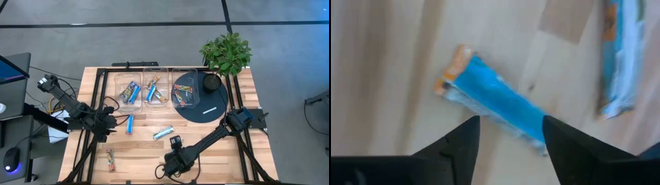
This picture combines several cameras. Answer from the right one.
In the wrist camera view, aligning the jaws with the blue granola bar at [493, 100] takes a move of 13 mm to the left and 6 mm up.
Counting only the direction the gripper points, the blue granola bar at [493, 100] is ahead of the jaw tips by 21 mm.
